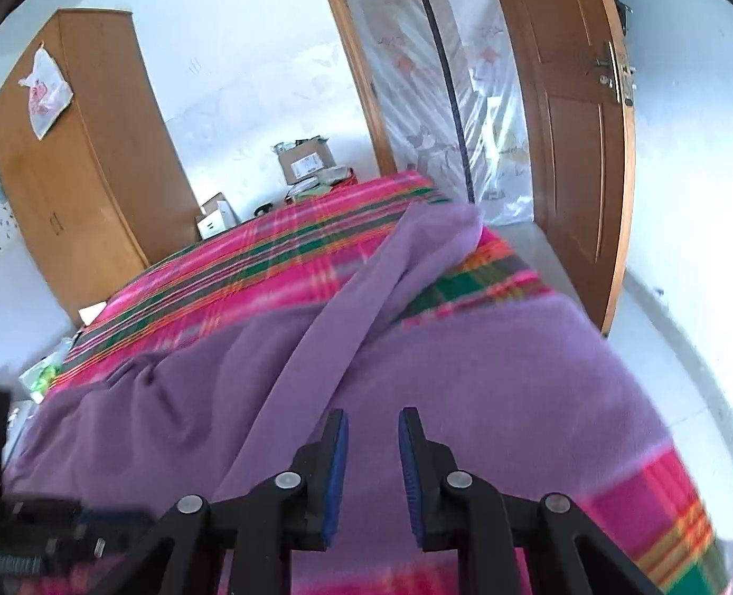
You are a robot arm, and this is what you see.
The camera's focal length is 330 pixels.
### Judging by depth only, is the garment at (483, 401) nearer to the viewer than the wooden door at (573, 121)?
yes

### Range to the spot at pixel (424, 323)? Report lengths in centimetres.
24cm

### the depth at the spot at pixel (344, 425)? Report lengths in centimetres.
11cm

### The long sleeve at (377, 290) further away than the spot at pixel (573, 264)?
no

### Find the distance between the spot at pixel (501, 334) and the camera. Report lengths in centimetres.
21cm

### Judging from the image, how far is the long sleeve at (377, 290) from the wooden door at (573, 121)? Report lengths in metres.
1.18m

